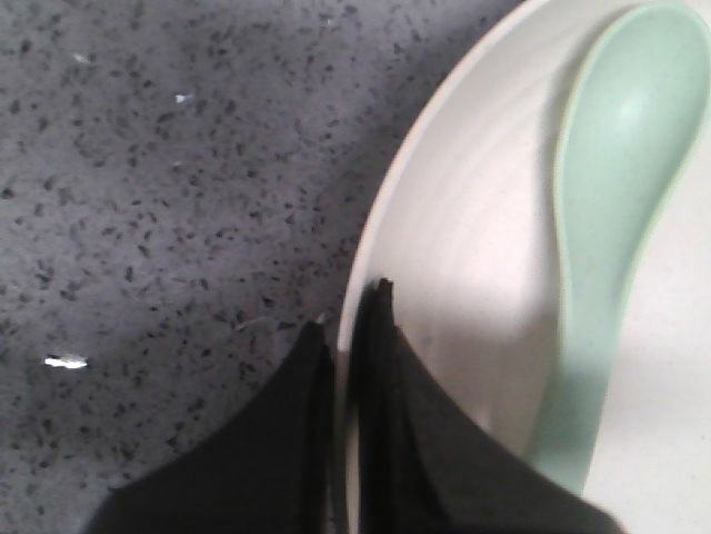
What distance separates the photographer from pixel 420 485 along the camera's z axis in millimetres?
66

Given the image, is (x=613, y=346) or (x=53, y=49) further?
(x=613, y=346)

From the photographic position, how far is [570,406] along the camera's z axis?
14.7cm

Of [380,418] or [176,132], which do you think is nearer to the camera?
[380,418]

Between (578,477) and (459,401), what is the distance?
3.9 cm

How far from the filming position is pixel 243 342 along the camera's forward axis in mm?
133

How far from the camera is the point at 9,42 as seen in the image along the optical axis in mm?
126

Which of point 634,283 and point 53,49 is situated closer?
point 53,49

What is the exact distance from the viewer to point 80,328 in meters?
0.13

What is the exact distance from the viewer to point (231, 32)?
13.5 cm

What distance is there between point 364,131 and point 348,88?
0.47 inches

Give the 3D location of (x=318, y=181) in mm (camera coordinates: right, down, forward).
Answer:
(-10, -15, 138)

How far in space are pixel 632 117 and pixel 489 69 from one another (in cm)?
4.8

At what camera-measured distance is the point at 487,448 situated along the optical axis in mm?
73

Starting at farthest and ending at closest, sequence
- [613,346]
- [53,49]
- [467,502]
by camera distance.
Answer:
[613,346], [53,49], [467,502]

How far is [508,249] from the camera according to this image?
146 mm

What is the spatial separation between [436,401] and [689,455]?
10.9cm

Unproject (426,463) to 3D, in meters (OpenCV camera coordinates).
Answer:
(0.009, 0.028, 0.068)

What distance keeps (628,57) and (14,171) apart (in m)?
0.16

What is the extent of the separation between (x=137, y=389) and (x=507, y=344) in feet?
0.31

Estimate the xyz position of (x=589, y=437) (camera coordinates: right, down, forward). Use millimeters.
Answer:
(62, 52, 147)

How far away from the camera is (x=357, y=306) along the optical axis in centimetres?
11.8

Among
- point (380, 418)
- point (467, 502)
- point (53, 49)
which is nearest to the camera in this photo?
point (467, 502)
